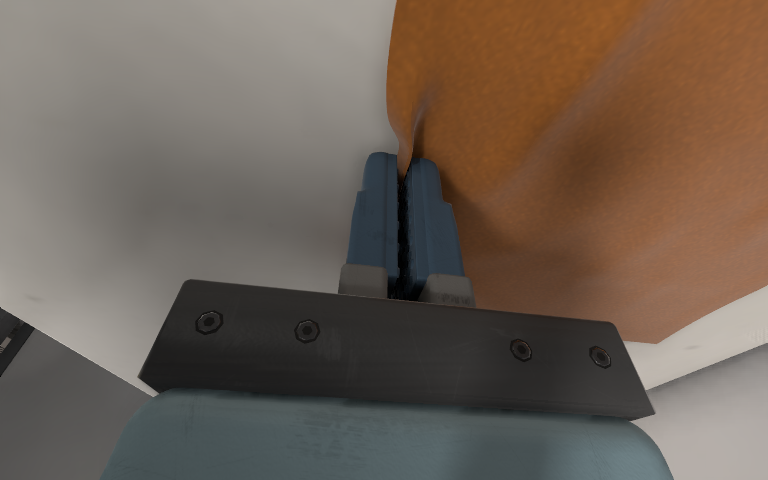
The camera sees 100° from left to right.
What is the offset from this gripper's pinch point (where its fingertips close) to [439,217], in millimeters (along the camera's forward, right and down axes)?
(-33, 12, 12)

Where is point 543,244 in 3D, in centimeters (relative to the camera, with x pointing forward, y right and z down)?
(15.6, 7.6, 0.2)

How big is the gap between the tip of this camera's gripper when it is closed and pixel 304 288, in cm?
8.9

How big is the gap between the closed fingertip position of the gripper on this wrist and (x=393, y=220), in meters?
0.038

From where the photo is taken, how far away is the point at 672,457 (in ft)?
1.083

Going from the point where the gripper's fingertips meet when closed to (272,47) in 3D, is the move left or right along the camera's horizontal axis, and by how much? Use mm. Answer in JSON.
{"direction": "left", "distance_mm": 35}

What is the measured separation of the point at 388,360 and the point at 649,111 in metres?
0.114

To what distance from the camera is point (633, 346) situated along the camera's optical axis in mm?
258

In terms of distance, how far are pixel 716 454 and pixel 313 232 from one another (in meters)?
0.408

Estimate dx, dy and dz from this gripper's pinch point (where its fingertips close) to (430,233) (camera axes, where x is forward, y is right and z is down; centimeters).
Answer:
(-3.8, 0.9, 1.7)

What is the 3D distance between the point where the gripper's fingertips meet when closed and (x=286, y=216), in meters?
0.048

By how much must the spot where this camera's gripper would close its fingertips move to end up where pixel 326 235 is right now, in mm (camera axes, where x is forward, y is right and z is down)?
(21, -31, 16)

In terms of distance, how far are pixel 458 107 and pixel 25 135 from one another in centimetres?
14.5

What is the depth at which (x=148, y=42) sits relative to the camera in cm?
8.9

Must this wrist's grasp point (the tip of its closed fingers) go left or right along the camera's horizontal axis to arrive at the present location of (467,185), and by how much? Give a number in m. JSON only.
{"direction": "right", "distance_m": 0.028}

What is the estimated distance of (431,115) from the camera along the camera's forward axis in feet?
0.342

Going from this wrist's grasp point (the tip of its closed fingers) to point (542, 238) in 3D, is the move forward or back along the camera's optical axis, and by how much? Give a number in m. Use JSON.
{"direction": "forward", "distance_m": 0.022}

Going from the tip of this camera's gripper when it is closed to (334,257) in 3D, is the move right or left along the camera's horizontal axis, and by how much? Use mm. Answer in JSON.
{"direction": "left", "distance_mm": 29}

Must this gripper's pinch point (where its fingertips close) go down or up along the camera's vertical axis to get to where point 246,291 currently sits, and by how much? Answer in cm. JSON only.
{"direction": "down", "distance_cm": 2.9}

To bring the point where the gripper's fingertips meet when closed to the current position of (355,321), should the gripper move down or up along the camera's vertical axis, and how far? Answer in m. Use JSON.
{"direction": "down", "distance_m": 0.035}
